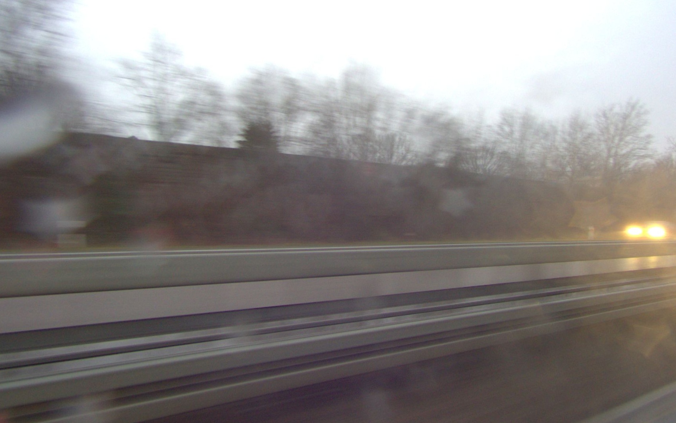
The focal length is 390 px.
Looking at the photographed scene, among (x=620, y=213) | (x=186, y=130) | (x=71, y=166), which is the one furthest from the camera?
(x=620, y=213)

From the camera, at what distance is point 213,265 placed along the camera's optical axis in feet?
7.80

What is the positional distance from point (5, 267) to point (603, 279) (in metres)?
5.89

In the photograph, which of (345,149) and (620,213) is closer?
(345,149)

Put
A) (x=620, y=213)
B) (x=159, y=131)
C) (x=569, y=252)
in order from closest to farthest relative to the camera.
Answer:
1. (x=569, y=252)
2. (x=159, y=131)
3. (x=620, y=213)

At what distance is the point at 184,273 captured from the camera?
228 centimetres

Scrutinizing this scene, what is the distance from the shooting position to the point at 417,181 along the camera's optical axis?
28496 millimetres

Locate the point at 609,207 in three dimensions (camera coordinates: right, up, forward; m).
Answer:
(29.45, 0.44, 42.46)

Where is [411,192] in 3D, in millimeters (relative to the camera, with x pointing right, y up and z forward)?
(5091, 1282, 27028)

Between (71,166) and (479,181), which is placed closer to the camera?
(71,166)

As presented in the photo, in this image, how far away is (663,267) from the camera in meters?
6.69

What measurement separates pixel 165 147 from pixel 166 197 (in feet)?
11.0

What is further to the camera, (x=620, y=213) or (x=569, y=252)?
(x=620, y=213)

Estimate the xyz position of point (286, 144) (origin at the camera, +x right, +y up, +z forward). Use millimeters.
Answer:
(-2987, 3714, 22514)

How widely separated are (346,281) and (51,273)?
176 cm

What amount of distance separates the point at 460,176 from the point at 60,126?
83.3 feet

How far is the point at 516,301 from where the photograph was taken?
4.01 metres

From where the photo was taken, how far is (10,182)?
16.6m

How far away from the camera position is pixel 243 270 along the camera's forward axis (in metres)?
2.47

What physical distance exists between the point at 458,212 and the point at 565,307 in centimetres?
2525

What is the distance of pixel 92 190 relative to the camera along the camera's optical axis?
697 inches

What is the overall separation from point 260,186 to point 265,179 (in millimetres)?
1495

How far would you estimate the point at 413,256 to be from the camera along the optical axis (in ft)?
10.6
